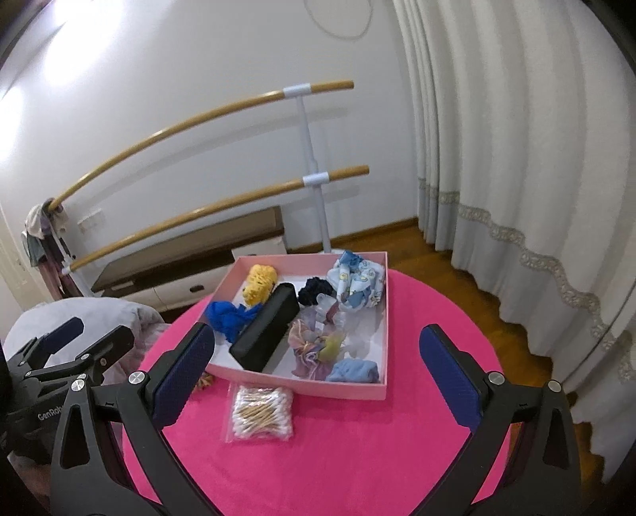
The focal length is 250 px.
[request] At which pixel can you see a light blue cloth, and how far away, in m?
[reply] x=354, y=371, 0.24 m
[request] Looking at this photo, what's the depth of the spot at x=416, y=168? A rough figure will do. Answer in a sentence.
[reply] The spot at x=416, y=168 is at a depth of 1.56 m.
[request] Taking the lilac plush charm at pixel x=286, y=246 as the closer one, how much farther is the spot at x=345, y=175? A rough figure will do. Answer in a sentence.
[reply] There isn't a lilac plush charm in this view.
